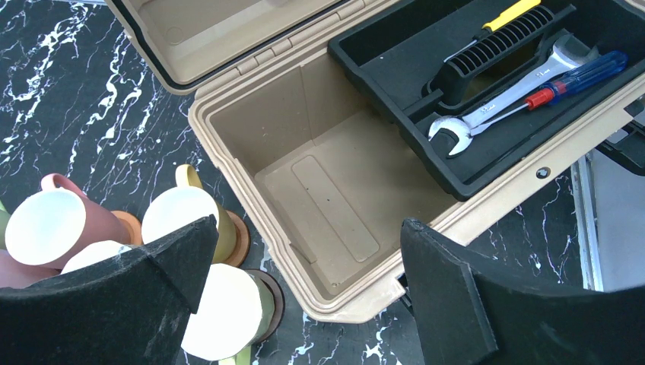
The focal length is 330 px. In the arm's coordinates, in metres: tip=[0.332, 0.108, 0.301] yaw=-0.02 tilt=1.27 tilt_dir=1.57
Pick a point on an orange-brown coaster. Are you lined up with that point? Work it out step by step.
Orange-brown coaster: pixel (128, 220)
Going straight down, the gripper lands at: (329, 286)
Error right in the image ≈ -0.272 m
Error up in the image ≈ 0.090 m
Image right, in the arm's axes = (cos(yaw), sin(yaw)) = (cos(-0.02), sin(-0.02)) = (1.000, -0.020)
Image up, in the arm's axes = (-sin(yaw), cos(yaw)) = (0.020, 1.000)
Move = error right × image right + error up × image up = -0.272 × (1.000, -0.020) + 0.090 × (0.020, 1.000) = (-0.270, 0.095) m
New position = tip + move = (0.332, 0.108) + (-0.270, 0.095) = (0.062, 0.203) m
Length of the move = √((-0.270)² + 0.095²) = 0.286 m
Lined up (within 0.02 m)? 0.286 ≥ 0.02, so no
